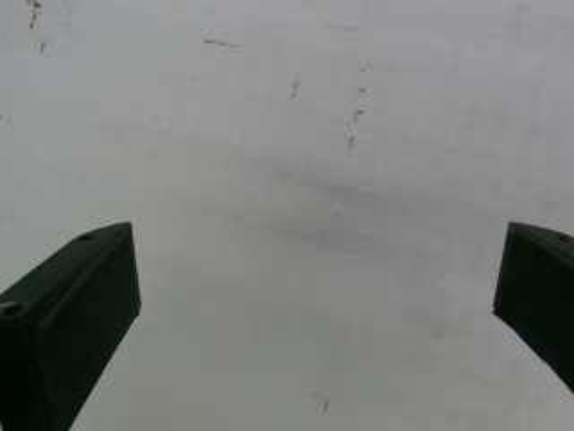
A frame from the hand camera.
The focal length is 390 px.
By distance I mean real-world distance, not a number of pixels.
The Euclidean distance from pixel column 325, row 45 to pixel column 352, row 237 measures 8.0 centimetres.
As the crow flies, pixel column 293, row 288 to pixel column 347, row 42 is 10.4 centimetres.
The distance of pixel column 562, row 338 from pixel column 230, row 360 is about 13.0 centimetres.
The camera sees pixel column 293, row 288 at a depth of 16.6 centimetres.
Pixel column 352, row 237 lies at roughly 16.1 centimetres from the camera.
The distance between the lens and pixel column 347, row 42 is 16.0 centimetres.
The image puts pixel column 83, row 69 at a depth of 18.2 centimetres.
